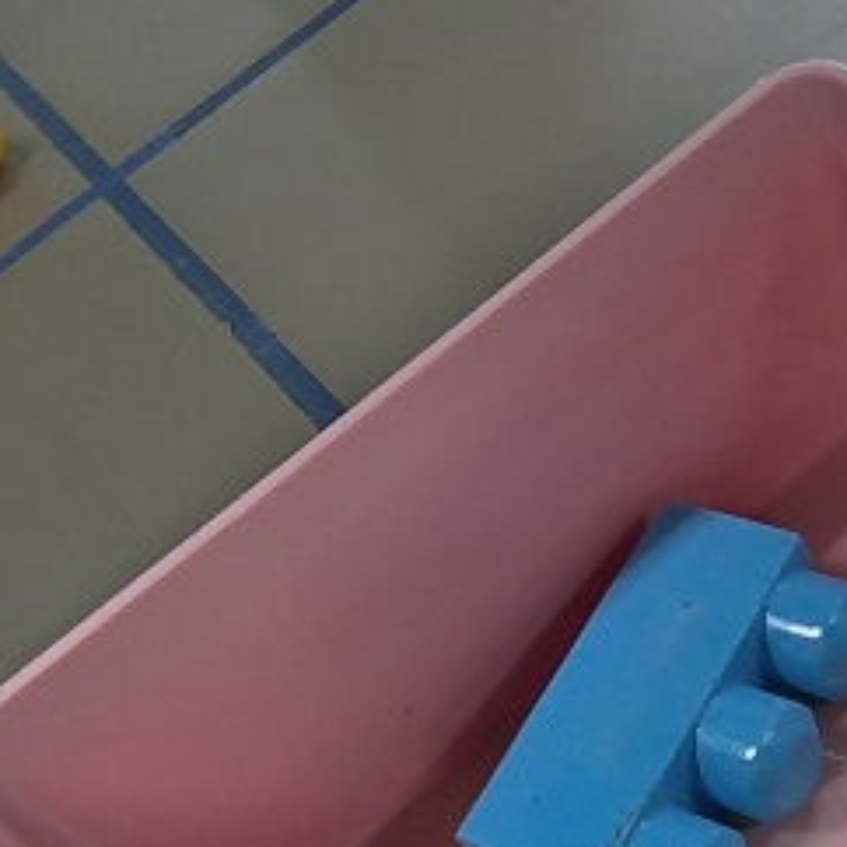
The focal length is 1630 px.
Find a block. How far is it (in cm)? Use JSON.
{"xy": [670, 733], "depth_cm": 34.8}
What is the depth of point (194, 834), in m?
0.36
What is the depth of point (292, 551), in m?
0.34
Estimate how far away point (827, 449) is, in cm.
40.9
